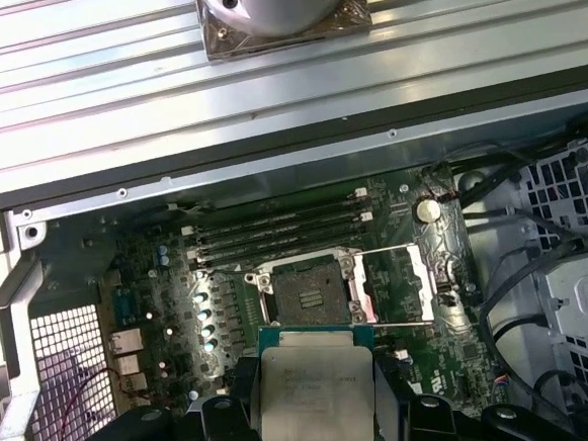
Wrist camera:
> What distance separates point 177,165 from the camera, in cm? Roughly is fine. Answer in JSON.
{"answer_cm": 20}
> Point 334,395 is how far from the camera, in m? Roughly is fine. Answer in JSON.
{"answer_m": 0.15}
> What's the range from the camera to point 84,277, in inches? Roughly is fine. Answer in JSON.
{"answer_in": 11}
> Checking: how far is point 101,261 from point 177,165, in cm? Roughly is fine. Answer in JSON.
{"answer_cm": 13}
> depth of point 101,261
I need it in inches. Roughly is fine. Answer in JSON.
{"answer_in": 11}
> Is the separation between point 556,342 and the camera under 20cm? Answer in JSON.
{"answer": false}
